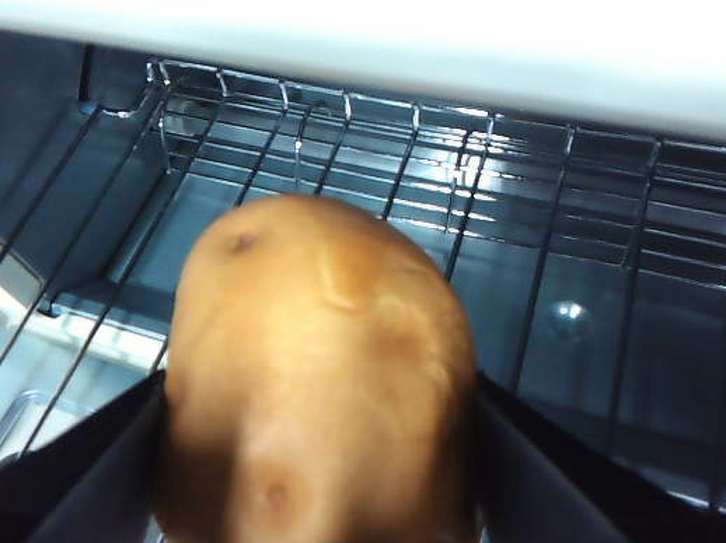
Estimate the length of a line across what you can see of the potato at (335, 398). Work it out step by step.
Real size ≈ 5.3 cm
Opposite edges: (167, 398), (473, 398)
Size in pixels = 473 − 167 = 306 px
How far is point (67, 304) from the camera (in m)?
0.244
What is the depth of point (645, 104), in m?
0.067
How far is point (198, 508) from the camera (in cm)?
10.0
